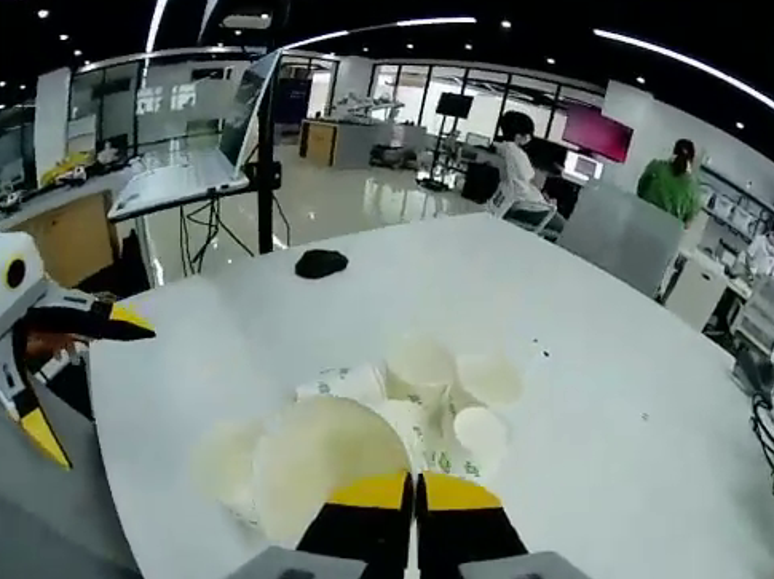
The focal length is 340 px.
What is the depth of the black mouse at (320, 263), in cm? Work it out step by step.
Physical size ≈ 9.1 cm
Edges: (297, 263), (347, 263)
Apparent size = 347 - 297 = 50 px
Distance from the camera = focal length × physical size / apparent size = 340 × 9.1 / 50 = 61.9 cm
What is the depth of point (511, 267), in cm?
79.0
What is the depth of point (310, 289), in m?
0.550
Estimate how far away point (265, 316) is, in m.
0.468
